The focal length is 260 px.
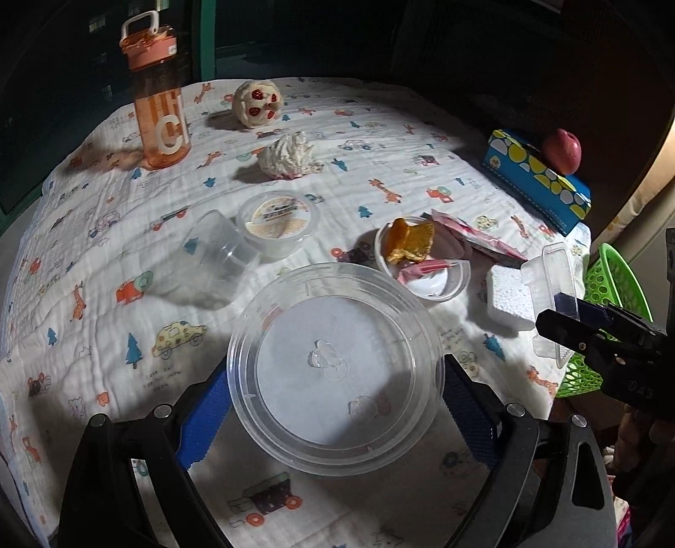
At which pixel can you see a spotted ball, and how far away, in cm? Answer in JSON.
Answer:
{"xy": [257, 103], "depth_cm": 31.5}

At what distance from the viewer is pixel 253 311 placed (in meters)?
0.123

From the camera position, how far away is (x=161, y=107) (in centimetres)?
21.5

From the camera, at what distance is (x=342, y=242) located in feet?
0.805

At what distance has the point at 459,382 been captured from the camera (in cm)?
9.3

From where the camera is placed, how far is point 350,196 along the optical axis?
286 millimetres

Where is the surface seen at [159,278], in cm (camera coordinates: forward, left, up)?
(19.5, 16.0, 0.7)

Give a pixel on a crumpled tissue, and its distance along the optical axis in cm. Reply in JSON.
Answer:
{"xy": [287, 158], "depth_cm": 25.4}

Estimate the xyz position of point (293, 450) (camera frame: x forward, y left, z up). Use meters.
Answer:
(0.098, 0.019, -0.073)

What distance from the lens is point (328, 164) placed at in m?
0.319

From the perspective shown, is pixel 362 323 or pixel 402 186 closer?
pixel 362 323

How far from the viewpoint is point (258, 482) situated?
12.8cm

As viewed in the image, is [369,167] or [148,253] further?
[369,167]

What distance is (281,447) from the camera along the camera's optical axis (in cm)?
9.8

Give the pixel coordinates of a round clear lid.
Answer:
(336, 367)

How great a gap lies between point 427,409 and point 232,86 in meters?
0.634

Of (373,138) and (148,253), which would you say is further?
(373,138)

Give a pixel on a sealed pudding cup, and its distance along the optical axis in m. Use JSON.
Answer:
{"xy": [276, 223], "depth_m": 0.207}

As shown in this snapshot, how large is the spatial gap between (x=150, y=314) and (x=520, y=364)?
1.096ft

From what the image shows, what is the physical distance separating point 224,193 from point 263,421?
0.247 metres

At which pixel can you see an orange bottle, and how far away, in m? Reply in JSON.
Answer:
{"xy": [158, 97], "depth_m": 0.201}

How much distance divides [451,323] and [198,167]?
0.355m

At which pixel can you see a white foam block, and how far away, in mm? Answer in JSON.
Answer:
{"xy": [508, 295], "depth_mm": 206}
